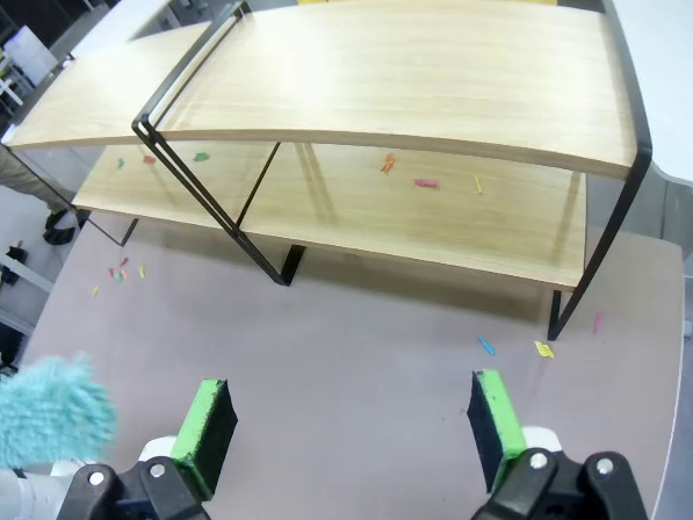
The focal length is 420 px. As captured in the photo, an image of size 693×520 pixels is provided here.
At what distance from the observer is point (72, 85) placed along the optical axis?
0.508 meters

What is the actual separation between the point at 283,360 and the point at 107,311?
1.330ft

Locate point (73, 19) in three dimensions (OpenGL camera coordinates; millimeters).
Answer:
(-2909, 2600, -3285)

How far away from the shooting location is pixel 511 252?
0.402m

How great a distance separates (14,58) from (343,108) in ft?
8.430

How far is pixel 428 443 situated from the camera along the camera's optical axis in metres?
0.484

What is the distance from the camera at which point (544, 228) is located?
404 millimetres

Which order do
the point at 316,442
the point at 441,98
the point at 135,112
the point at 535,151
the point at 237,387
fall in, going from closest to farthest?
the point at 535,151 → the point at 441,98 → the point at 135,112 → the point at 316,442 → the point at 237,387

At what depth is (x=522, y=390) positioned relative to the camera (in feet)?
1.582

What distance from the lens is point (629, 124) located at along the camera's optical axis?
0.776ft

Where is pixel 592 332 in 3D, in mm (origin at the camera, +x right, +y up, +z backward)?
(327, -95, -487)

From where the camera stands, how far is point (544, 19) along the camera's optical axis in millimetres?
309

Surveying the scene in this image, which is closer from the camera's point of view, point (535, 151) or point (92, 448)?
point (535, 151)

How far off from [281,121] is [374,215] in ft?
0.599

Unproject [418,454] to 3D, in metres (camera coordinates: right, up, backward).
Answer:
(0.090, -0.242, -0.481)

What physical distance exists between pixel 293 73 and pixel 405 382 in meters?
0.393

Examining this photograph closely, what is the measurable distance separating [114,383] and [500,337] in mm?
639

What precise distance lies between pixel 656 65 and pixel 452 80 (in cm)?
76.8

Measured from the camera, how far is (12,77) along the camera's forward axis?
2.000 meters

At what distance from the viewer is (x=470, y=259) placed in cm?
41.1

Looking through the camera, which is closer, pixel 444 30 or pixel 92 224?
pixel 444 30

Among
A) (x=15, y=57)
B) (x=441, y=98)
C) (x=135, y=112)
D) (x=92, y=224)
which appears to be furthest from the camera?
(x=15, y=57)

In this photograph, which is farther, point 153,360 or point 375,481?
point 153,360
